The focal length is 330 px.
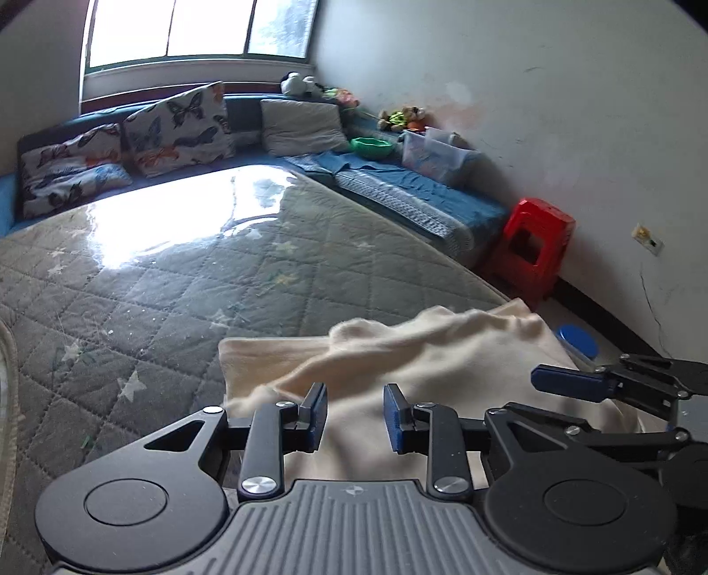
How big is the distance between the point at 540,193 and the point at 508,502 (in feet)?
6.62

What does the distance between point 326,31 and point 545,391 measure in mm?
3342

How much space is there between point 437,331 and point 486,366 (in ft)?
0.15

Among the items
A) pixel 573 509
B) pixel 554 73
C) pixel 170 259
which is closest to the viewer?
pixel 573 509

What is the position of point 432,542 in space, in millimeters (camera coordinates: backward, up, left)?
(-46, -41, -13)

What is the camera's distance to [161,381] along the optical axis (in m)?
0.18

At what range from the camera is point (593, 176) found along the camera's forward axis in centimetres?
134.7

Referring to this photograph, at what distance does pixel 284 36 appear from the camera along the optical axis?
2.18m

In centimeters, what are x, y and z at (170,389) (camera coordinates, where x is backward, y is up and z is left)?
(-18.3, -5.0, 11.9)

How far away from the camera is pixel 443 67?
1714 millimetres

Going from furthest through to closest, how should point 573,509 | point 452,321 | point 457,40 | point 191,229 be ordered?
point 457,40, point 191,229, point 452,321, point 573,509

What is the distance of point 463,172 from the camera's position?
1.77 meters

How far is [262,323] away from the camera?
0.25m

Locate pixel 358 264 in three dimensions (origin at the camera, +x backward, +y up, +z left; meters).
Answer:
(-0.346, 0.049, -0.002)

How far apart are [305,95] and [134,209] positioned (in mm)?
2152

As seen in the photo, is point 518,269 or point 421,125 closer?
point 518,269

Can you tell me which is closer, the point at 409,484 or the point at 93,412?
the point at 409,484

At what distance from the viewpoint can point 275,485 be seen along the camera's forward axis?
0.206 feet

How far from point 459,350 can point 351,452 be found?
0.12 metres

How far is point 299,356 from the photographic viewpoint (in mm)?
212

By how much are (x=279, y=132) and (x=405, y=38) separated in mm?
1212

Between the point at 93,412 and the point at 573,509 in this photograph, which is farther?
the point at 93,412

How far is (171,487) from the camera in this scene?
55mm
